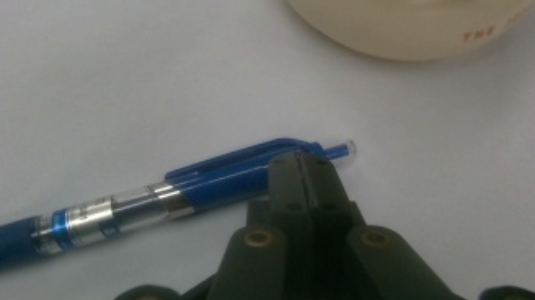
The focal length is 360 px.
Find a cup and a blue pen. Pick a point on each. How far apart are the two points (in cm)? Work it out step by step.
Cup: at (415, 13), depth ~ 10.8 cm
Blue pen: at (119, 209), depth ~ 10.6 cm
Difference across the image ~ 10.7 cm
Depth difference = 10.8 - 10.6 = 0.2 cm
Straight-line distance = sqrt(difference across the image**2 + depth difference**2) = sqrt(10.7**2 + 0.2**2) = 10.7 cm
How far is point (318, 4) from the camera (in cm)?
11.8
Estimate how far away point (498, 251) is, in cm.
11.0
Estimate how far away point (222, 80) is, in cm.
12.9
